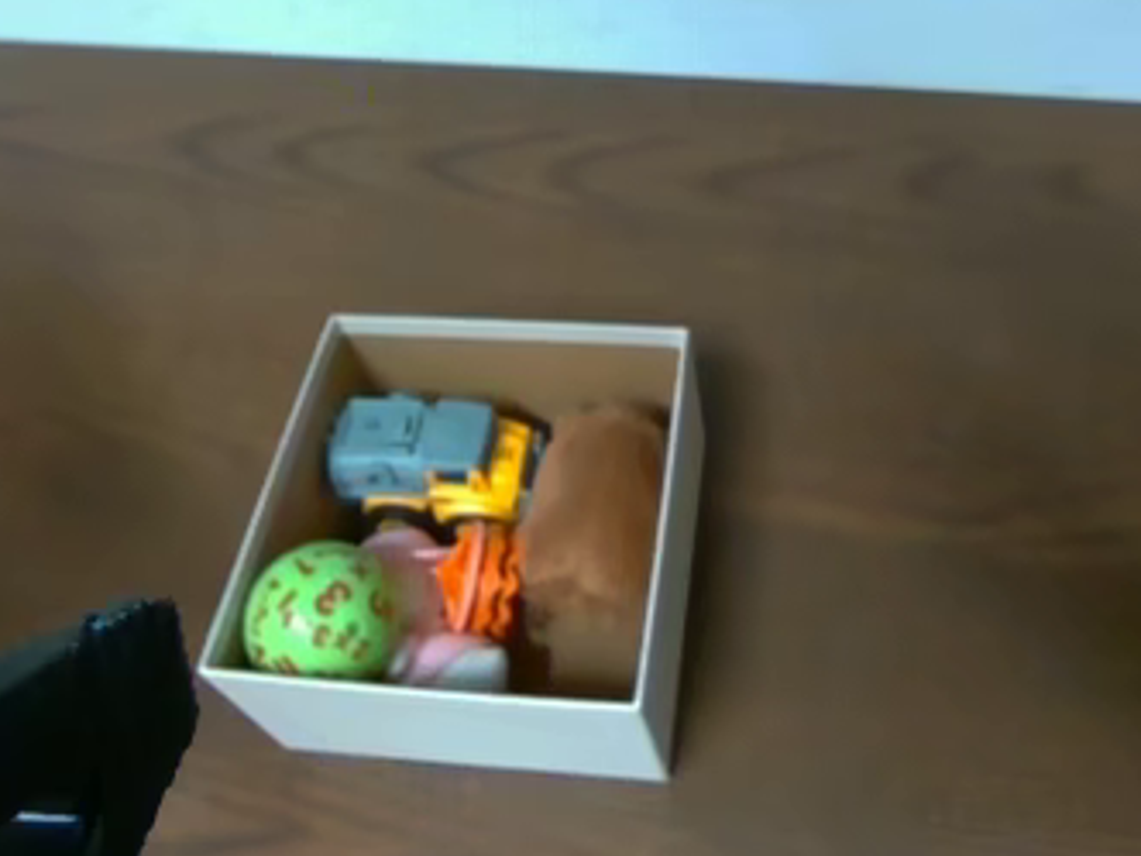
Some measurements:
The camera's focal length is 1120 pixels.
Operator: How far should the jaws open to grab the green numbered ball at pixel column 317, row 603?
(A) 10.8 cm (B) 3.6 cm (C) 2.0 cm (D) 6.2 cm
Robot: (D) 6.2 cm
